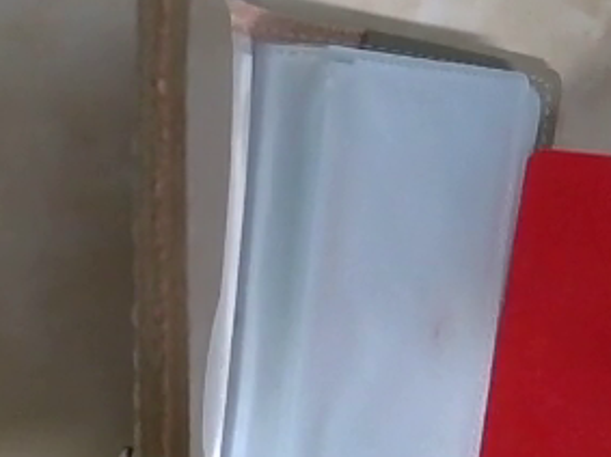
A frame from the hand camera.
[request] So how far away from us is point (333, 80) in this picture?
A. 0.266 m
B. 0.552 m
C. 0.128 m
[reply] C. 0.128 m
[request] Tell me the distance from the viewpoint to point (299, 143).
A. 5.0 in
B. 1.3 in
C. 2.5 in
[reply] A. 5.0 in
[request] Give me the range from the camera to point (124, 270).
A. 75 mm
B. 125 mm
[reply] B. 125 mm
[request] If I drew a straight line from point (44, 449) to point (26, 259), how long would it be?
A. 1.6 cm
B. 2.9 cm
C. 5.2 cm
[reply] B. 2.9 cm
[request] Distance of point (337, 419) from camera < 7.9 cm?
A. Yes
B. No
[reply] B. No
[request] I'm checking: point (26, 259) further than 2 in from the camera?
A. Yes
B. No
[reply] A. Yes
